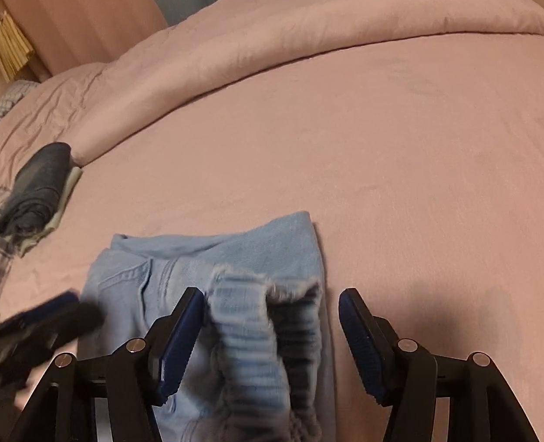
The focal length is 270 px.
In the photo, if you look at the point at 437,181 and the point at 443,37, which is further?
the point at 443,37

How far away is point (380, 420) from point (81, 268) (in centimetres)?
35.5

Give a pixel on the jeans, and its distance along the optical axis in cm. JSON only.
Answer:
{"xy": [232, 256], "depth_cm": 18.2}

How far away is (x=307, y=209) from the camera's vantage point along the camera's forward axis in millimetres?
201

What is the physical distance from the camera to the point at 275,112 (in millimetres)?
305

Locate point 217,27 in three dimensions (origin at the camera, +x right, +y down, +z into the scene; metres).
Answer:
(-0.130, -0.464, 0.513)

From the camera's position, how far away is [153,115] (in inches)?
17.81

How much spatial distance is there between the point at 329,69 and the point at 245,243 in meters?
0.280

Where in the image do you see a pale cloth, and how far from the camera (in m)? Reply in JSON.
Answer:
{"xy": [65, 204], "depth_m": 0.445}

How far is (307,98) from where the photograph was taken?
29.7 cm

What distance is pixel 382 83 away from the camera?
264 millimetres

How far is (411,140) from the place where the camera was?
201mm

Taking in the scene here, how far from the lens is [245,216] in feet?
0.729

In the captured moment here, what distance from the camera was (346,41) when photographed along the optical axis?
1.094 feet

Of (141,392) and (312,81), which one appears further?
(312,81)

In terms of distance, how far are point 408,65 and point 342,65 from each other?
9.3 centimetres

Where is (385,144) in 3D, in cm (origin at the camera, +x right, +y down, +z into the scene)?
(9.7, -6.6, 21.0)

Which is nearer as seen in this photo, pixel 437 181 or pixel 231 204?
pixel 437 181

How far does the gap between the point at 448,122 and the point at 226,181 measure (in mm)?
222
